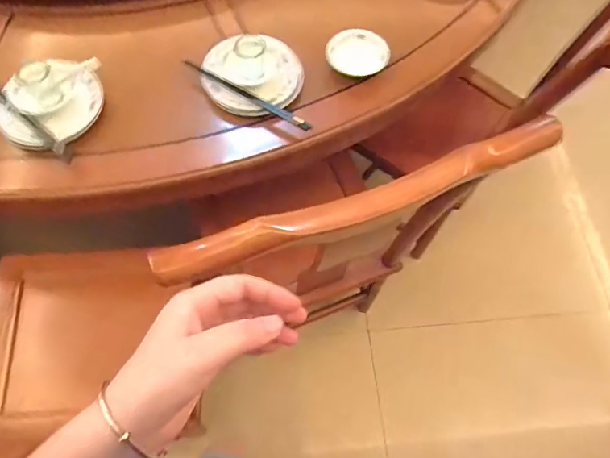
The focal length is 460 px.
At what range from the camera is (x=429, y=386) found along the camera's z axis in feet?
4.340

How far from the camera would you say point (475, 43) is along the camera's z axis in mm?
869

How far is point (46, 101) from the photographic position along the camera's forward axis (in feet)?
2.429

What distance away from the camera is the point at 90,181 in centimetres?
76.9

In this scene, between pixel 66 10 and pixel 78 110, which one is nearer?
pixel 78 110

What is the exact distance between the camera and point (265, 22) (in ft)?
3.231

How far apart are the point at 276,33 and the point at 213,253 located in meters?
0.698

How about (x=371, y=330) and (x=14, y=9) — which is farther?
(x=371, y=330)

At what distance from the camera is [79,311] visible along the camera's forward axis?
102.1 centimetres

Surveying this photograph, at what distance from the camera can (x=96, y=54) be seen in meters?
0.866

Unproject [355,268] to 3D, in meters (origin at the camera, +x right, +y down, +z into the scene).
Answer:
(0.112, 0.087, 1.011)

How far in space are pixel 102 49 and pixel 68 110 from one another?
17.9 cm

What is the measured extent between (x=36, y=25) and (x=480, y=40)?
0.825 meters

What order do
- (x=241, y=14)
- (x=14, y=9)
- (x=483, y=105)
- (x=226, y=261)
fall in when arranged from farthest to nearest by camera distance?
(x=483, y=105) > (x=241, y=14) > (x=14, y=9) > (x=226, y=261)

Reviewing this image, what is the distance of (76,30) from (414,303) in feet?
3.599

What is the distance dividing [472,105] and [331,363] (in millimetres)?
878

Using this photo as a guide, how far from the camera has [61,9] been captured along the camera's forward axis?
33.37 inches

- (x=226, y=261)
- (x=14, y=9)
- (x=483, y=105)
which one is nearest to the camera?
(x=226, y=261)

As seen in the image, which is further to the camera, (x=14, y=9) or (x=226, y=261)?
(x=14, y=9)

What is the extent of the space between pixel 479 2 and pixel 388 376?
3.248 ft

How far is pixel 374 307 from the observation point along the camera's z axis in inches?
54.40

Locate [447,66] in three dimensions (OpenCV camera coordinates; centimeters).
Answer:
(27.6, -31.4, 88.5)

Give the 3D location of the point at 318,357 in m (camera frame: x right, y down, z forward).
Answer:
(0.042, 0.396, 1.407)
